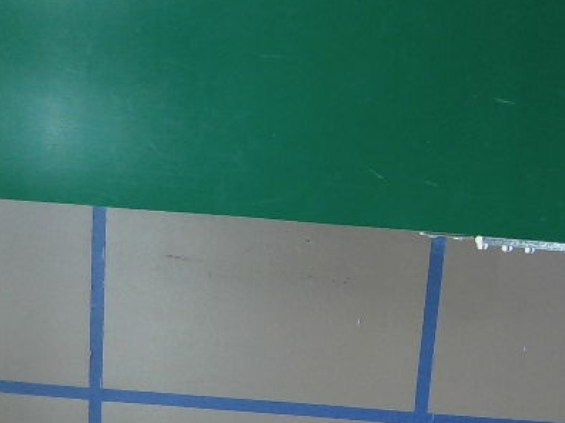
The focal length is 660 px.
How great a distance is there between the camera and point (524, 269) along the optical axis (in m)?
0.467

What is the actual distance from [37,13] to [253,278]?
0.225 meters

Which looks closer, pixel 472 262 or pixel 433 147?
pixel 433 147

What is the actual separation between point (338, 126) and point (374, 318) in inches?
6.26

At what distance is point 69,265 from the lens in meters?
0.487

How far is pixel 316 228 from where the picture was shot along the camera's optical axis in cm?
47.1

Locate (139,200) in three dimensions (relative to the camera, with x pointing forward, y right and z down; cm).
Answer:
(40.8, -8.8, -0.7)

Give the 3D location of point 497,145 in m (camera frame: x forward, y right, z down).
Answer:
(0.390, 0.127, -0.039)

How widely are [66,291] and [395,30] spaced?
300mm

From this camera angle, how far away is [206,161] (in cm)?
40.1

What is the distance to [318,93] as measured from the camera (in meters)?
0.390

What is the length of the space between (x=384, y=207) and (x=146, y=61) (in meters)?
0.167

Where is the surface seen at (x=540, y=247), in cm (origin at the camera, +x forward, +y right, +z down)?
(40.5, 15.9, 2.2)

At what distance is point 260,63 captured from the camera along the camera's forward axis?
0.389 metres

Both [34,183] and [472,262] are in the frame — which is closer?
[34,183]

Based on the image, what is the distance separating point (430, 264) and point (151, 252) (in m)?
0.201

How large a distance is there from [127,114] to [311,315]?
0.195 metres

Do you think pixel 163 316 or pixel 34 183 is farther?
pixel 163 316

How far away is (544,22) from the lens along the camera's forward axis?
37.5cm

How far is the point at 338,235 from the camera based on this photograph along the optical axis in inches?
18.54

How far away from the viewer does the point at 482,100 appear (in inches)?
15.17
